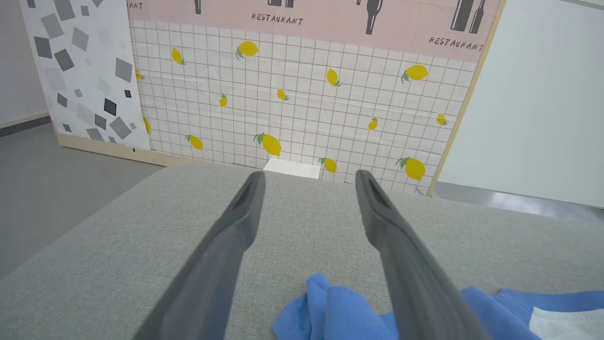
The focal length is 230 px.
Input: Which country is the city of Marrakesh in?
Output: Morocco
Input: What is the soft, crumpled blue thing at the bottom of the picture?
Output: It looks like a piece of blue fabric, perhaps a garment or a cloth.
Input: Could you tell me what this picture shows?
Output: Two dark gripper fingers reach over a grey surface with blue fabric on it, in front of patterned panels, one of them decorated with lemons and the word RESTAURANT.
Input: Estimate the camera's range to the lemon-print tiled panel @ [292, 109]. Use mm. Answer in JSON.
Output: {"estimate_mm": 892}
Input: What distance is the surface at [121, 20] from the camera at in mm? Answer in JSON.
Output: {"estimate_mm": 830}
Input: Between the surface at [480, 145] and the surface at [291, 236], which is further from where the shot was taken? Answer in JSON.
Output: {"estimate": "surface at [480, 145]"}
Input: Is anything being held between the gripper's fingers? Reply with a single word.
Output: Nothing
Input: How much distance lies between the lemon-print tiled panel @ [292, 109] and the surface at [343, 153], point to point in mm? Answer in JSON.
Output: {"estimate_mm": 270}
